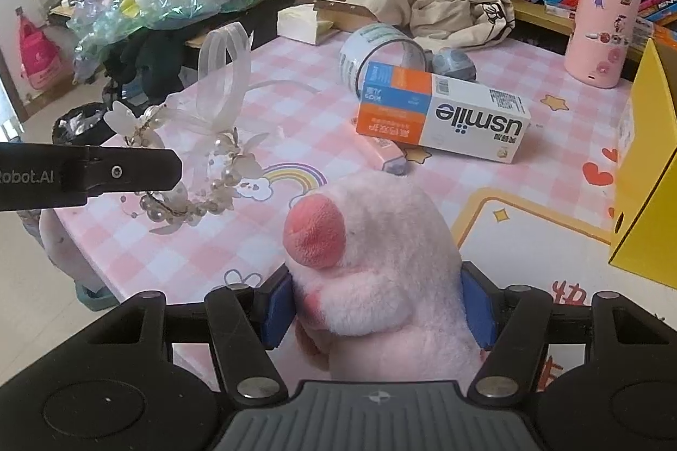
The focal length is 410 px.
If pixel rows were numbered from the bottom of the photo upward, which of the tape roll or the pink plush toy would sit on a higher-numbered row? The tape roll
Scanning upward from the bottom edge of the image, which of the tape roll or the pink plush toy do you hit last? The tape roll
If the pink cylinder @ column 606, row 24 and the pink plush toy traded places, would the pink cylinder @ column 606, row 24 then be on the left or right of the pink plush toy in the photo? Left
Counting objects from the left edge of the photo, would the pink cylinder @ column 606, row 24 be counted before the pink plush toy? No
If a depth map placed the tape roll at the distance where the pink plush toy really is, would the mapped distance for the tape roll be too high or too low? Too low
If the pink plush toy were perfectly sharp in this shot, would any blur on the tape roll come from it being behind the focus or in front of the focus? Behind the focus
